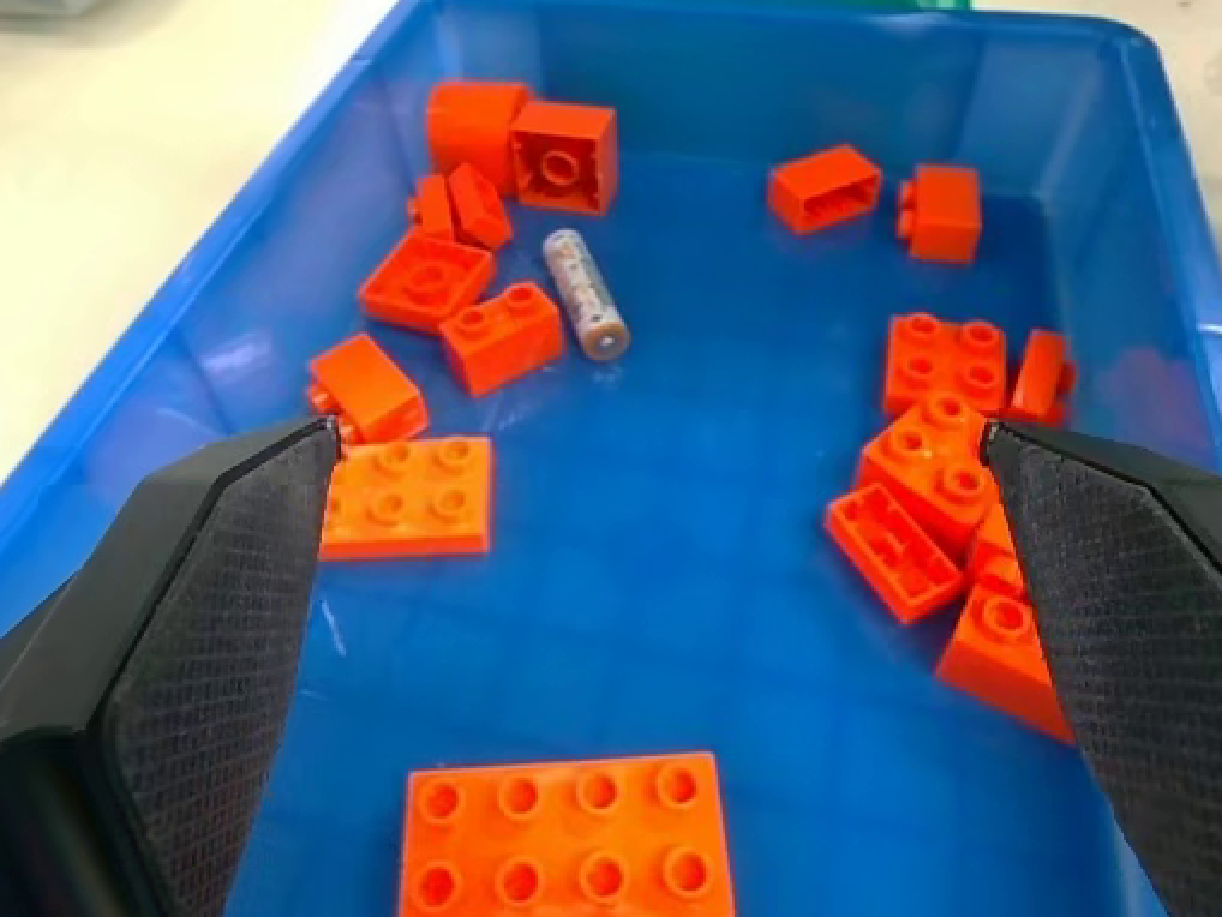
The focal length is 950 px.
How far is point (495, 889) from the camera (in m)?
0.17
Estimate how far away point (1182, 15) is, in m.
0.40
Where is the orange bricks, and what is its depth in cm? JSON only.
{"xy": [565, 843], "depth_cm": 17.6}
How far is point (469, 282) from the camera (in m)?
0.28
